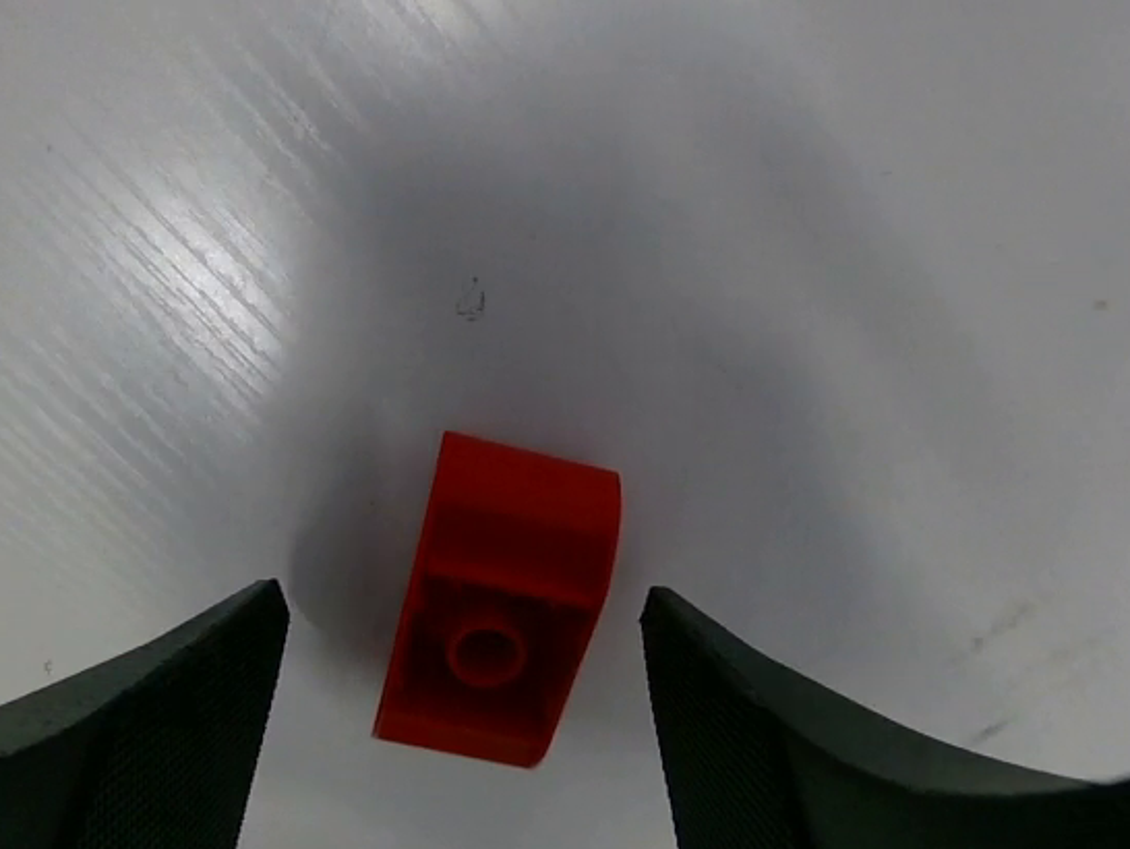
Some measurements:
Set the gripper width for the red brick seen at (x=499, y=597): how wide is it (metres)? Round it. 0.03
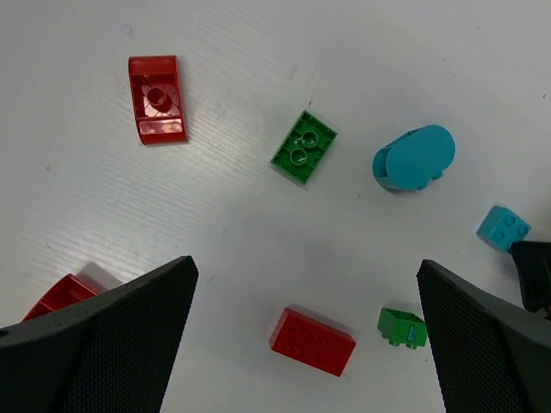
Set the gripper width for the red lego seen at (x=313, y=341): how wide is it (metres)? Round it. 0.03
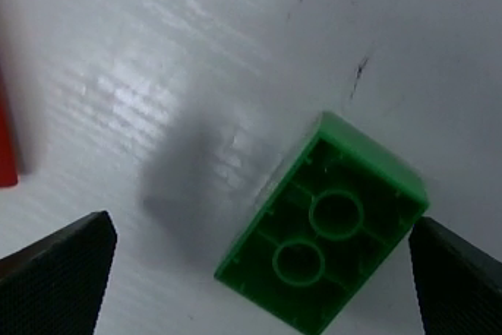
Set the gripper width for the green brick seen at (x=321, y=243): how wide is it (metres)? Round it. 0.03
